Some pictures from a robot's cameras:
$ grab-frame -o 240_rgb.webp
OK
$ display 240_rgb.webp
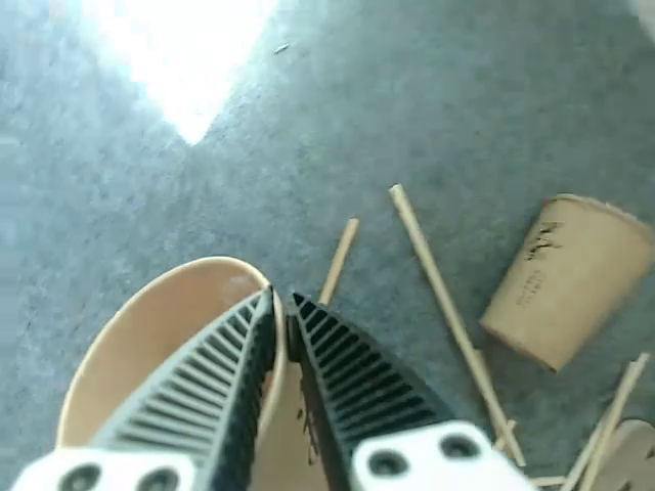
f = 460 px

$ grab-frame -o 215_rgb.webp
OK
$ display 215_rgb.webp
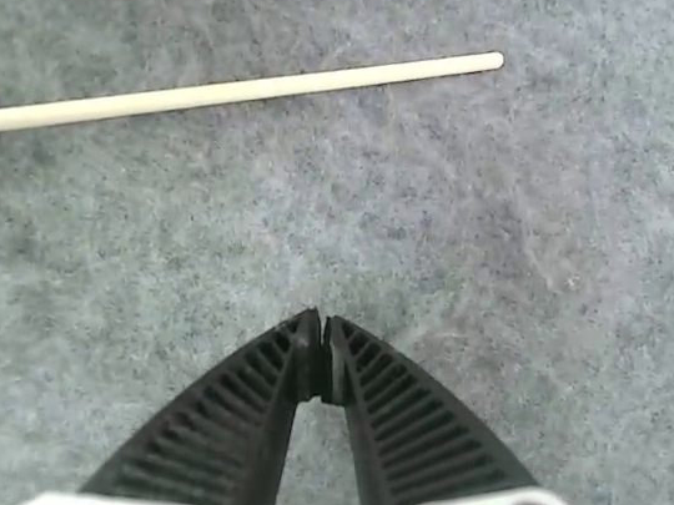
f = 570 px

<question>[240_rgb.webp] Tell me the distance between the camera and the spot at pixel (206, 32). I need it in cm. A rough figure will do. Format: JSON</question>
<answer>{"answer_cm": 28}</answer>
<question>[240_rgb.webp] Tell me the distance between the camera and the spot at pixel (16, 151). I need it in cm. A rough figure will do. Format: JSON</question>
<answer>{"answer_cm": 27}</answer>
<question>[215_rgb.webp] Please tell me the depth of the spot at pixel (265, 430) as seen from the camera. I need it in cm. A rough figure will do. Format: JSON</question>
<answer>{"answer_cm": 10}</answer>
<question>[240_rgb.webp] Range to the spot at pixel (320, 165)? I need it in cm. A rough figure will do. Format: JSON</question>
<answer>{"answer_cm": 29}</answer>
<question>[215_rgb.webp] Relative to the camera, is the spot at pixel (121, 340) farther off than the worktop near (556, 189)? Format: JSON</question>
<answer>{"answer": false}</answer>
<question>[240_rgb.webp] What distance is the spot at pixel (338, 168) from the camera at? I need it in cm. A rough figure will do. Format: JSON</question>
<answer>{"answer_cm": 29}</answer>
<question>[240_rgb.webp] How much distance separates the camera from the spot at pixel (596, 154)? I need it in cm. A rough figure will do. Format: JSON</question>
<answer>{"answer_cm": 30}</answer>
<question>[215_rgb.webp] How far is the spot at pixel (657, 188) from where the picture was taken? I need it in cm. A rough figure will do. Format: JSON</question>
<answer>{"answer_cm": 21}</answer>
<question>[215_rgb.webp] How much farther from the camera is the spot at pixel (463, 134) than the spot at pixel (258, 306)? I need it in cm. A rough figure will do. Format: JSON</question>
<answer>{"answer_cm": 3}</answer>
